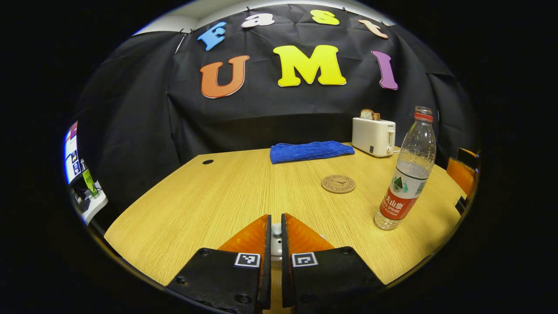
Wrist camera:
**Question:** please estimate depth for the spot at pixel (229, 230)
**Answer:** 20.3 cm from the camera.

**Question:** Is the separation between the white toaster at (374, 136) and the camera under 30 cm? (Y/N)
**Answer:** N

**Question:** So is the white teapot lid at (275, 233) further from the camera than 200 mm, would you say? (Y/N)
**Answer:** N

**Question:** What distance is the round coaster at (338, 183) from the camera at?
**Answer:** Close to 32.9 cm.

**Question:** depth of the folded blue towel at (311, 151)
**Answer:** It's 53.9 cm away.

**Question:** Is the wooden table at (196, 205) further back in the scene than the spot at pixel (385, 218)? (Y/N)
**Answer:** Y

